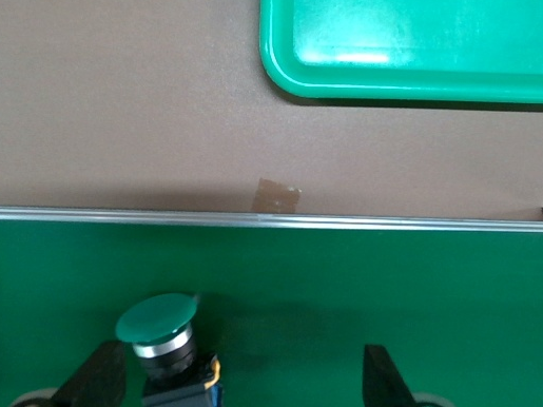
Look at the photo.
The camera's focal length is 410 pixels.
**Looking at this photo, what's the depth of the green-capped button seen at (172, 374)? [cm] Number only.**
18.9

**What depth does the camera see the belt seen at (356, 279) at? [cm] Number only.**
21.6

**what's the real distance the green-capped button seen at (172, 374) to the belt seen at (356, 279)
[cm] Number only.**
10.3

**Give me the range from the camera to pixel (330, 328). [cm] Number only.**
22.0

**Depth reading at pixel (493, 99)? [cm] Number only.**
25.0

